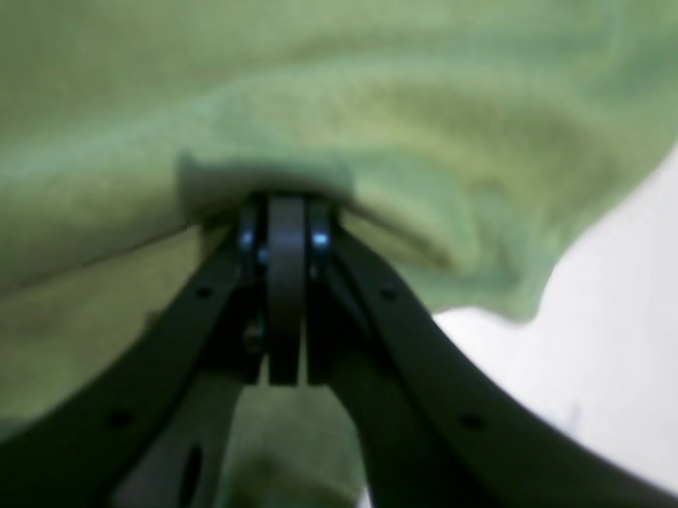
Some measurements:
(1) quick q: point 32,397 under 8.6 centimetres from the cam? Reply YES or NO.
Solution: NO
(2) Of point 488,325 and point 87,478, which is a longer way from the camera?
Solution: Point 488,325 is the more distant one.
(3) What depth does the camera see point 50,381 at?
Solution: It's 11 centimetres away.
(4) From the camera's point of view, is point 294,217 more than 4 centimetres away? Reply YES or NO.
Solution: YES
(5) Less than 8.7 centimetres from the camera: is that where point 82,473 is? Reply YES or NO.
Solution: YES
